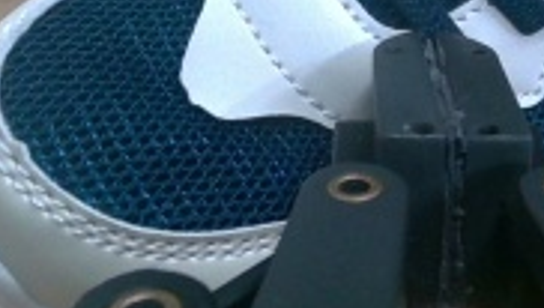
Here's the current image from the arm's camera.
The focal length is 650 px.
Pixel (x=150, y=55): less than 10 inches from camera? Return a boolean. true
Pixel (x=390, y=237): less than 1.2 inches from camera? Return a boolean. false
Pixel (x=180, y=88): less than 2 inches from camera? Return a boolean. false
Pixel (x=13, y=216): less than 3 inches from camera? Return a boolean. false
